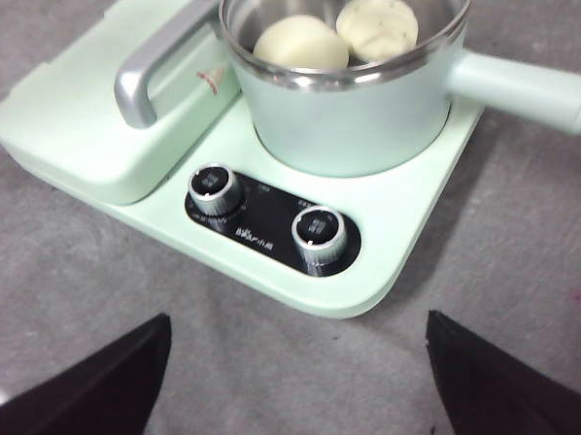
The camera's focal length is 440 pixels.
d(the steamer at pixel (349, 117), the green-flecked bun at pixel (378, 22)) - 8.4 cm
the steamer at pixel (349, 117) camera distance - 26.0 cm
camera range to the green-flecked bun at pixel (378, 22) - 29.6 cm
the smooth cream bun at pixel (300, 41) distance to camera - 28.8 cm
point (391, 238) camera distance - 27.6 cm
